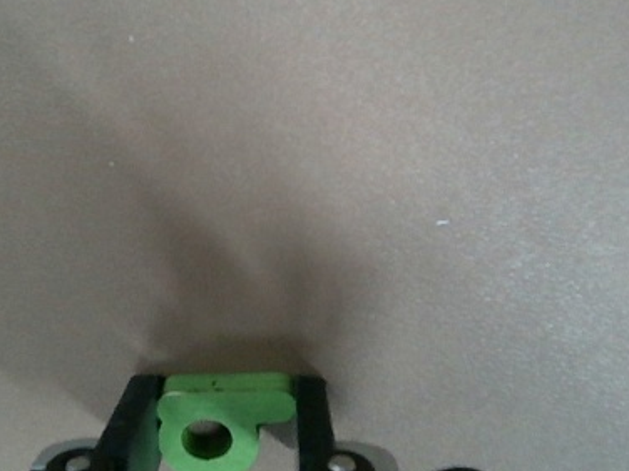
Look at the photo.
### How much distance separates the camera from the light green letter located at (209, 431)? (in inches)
6 in

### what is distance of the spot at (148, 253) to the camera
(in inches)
6 in

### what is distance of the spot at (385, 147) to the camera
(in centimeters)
14 cm

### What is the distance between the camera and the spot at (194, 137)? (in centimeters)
14 cm

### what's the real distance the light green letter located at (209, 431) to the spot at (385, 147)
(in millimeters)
81 mm

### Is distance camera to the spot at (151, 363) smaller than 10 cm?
no

